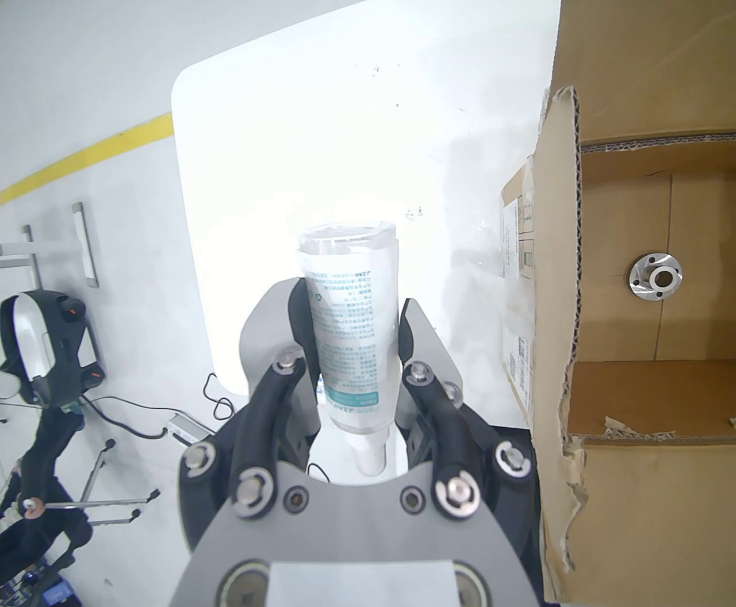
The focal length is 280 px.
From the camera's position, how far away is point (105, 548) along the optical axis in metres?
2.393

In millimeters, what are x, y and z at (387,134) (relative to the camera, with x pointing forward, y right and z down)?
(363, 40, -231)

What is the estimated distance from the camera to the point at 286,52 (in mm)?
376

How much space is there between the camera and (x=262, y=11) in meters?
0.976

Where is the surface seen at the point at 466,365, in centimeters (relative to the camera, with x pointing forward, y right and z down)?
(40.1, 15.9, 8.6)

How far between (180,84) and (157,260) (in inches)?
47.45

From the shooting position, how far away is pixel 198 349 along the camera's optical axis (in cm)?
141.6

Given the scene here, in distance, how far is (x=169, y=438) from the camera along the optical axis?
163.6 centimetres

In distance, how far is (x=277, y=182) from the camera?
0.423 m

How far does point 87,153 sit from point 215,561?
2174 mm

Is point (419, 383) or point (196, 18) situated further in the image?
point (196, 18)

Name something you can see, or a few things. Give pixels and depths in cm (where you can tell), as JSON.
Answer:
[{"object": "clear labelled bottle", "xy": [344, 288]}, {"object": "open box", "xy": [625, 397], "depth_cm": 26.8}, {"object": "metal flange", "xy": [656, 279], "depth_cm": 28.6}]

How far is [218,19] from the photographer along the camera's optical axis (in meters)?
1.035

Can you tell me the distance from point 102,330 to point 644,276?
2350 millimetres

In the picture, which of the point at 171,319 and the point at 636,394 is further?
the point at 171,319

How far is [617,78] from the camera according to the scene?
0.140 meters

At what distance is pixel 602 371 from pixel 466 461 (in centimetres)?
38.3
